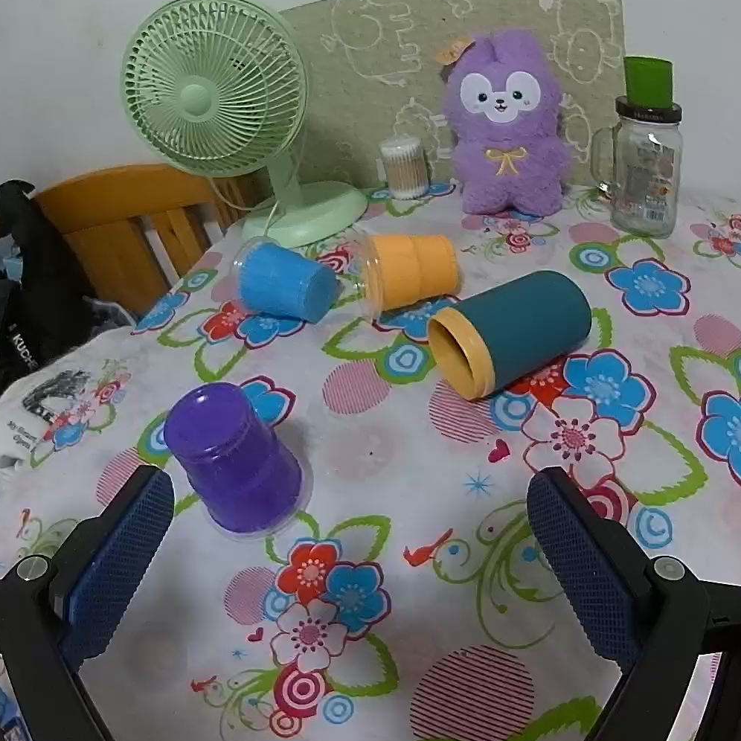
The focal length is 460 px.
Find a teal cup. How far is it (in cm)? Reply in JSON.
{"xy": [509, 330], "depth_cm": 27.9}
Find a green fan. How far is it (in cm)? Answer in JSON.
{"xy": [219, 96], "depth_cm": 39.4}
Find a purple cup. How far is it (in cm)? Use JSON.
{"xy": [238, 460], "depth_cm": 23.1}
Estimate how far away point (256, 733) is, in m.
0.165
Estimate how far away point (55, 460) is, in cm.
35.3
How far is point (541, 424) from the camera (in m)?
0.275
